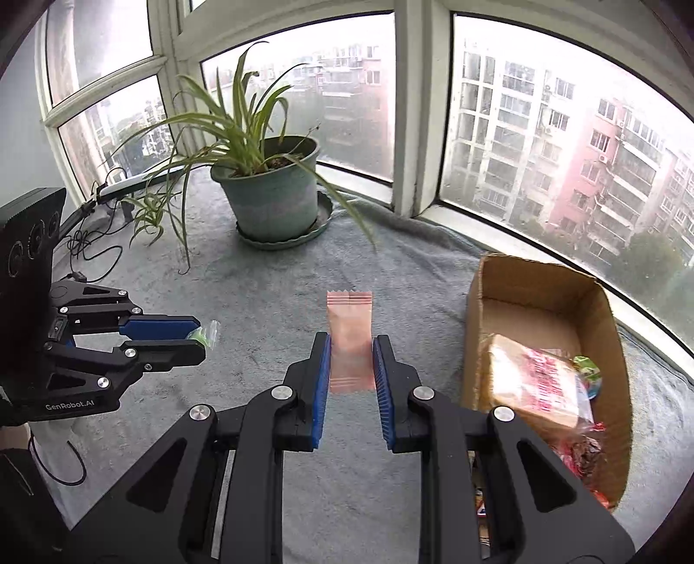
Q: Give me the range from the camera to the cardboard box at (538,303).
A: 25.9 centimeters
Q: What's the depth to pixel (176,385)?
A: 22.4 centimeters
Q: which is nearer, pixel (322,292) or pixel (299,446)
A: pixel (299,446)
